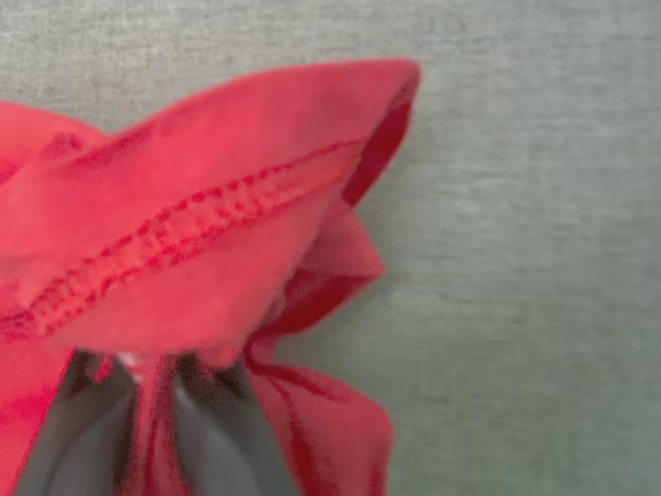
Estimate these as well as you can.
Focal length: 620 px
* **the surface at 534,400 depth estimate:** 0.148 meters
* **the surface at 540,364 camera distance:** 0.148 meters
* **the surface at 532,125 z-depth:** 0.152 meters
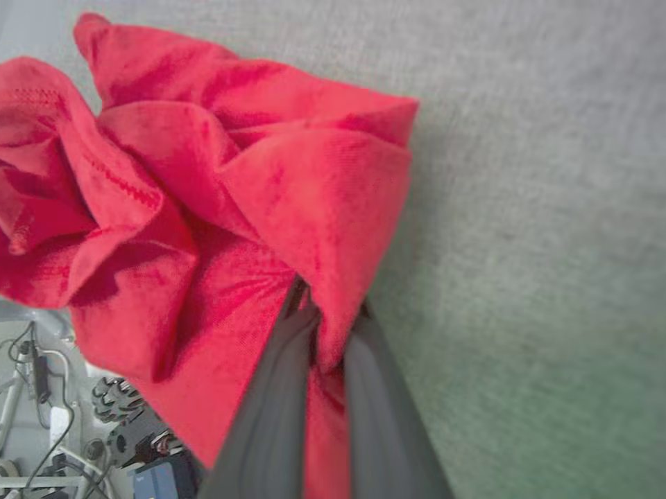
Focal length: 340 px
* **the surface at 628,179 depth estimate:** 0.084 meters
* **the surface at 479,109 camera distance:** 0.101 meters
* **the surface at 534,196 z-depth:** 0.093 meters
